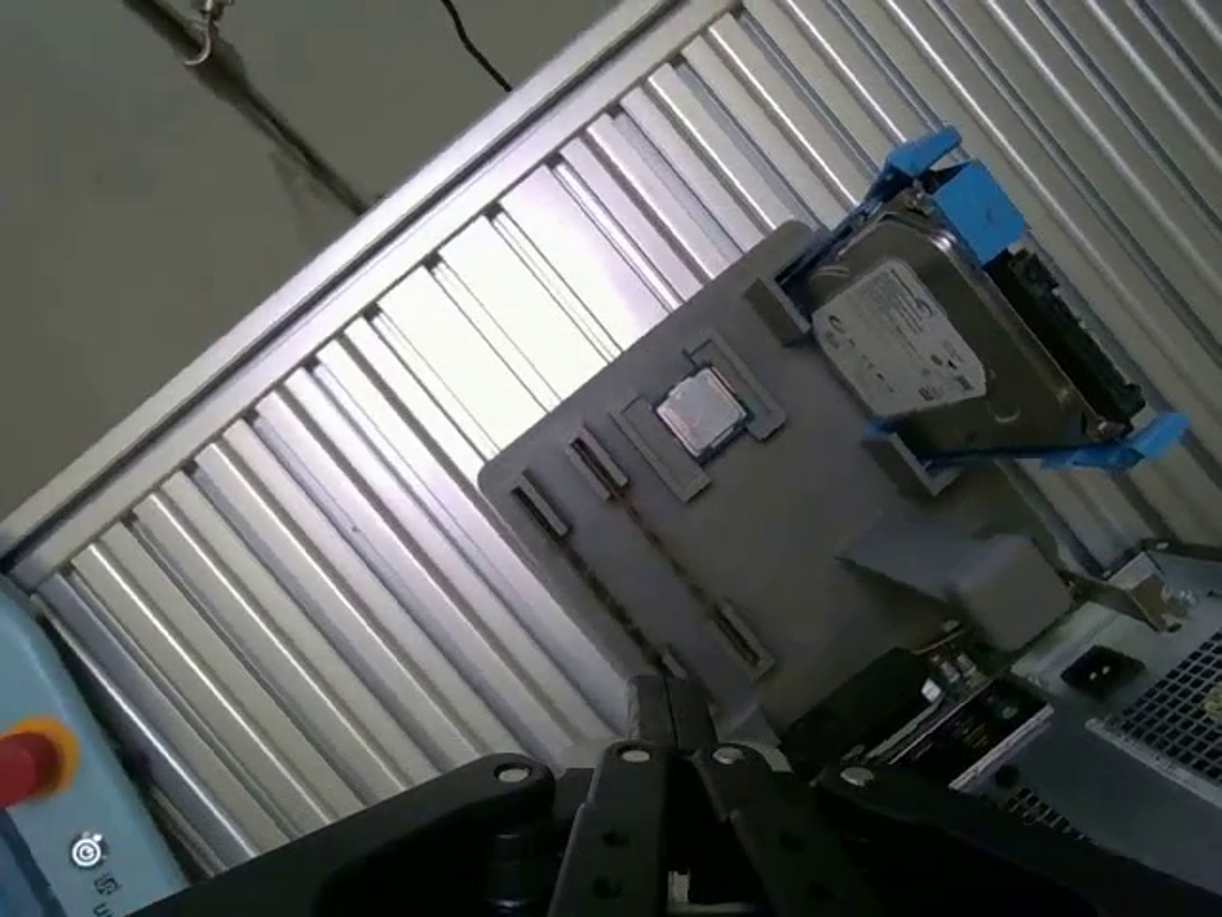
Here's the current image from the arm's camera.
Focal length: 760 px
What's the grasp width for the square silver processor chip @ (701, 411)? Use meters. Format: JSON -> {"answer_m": 0.033}
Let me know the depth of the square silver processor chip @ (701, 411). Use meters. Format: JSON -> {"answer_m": 0.357}
